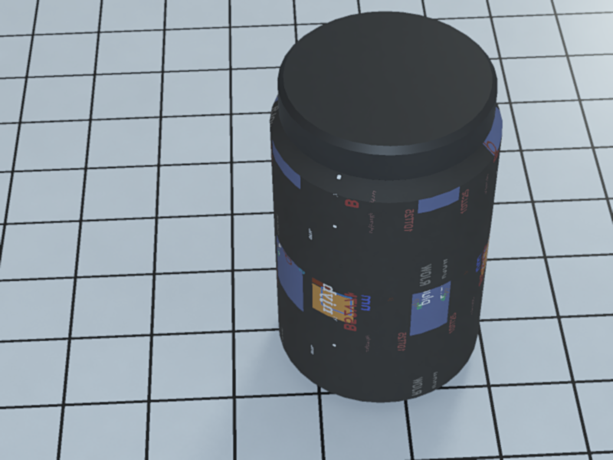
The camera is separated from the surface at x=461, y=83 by 44.8 cm.
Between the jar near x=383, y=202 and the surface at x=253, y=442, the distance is 12.3 cm.
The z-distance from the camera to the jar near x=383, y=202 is 43.8 cm.
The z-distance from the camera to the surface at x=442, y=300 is 48.1 cm.
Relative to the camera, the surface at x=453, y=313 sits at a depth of 49.2 cm.
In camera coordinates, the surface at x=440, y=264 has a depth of 46.6 cm.
